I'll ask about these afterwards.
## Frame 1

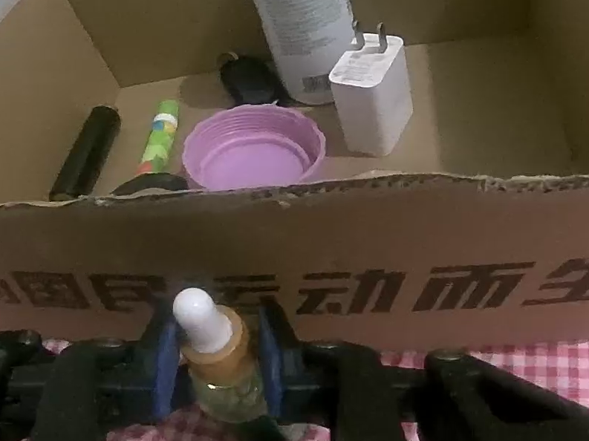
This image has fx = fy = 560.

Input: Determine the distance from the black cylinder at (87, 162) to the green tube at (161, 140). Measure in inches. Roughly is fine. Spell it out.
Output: two inches
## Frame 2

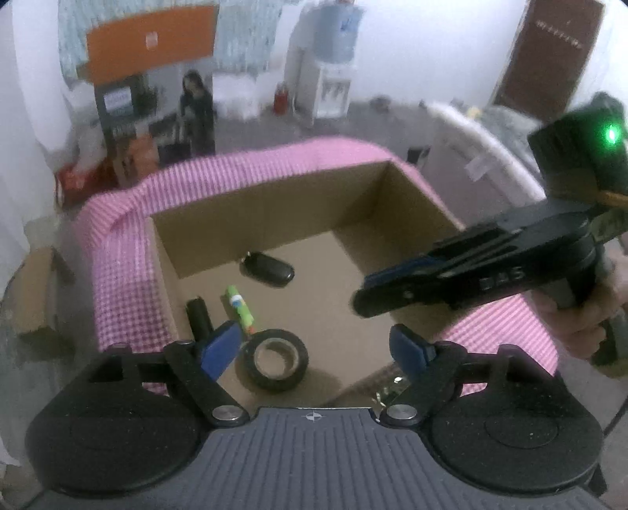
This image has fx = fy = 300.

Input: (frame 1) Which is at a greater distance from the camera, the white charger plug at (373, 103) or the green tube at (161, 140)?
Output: the green tube
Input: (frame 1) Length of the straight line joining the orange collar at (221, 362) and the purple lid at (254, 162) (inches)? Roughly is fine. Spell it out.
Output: six inches
